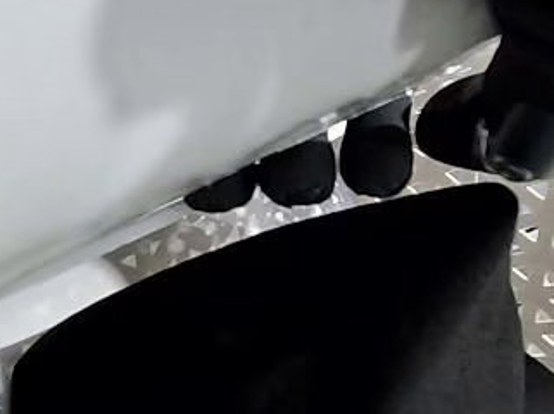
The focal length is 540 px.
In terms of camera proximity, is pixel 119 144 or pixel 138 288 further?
pixel 138 288

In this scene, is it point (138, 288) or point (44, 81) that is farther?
point (138, 288)

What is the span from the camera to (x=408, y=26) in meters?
0.065

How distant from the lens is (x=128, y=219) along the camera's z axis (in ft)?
0.222

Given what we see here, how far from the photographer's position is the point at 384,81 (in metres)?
0.068

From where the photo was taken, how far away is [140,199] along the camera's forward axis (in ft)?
0.209

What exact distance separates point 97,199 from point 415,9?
0.143 feet

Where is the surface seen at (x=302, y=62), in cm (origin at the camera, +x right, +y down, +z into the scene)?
(0.3, -1.7, 6.4)

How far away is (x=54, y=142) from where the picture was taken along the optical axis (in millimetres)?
53

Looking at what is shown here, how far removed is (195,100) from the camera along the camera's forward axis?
0.059 metres

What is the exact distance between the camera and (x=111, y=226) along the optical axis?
6.6 cm

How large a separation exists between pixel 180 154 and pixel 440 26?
1.47 inches

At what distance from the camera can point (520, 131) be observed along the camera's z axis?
82 mm

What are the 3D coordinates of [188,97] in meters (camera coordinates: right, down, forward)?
(-0.010, -0.012, 0.058)

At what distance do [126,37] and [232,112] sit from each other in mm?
15
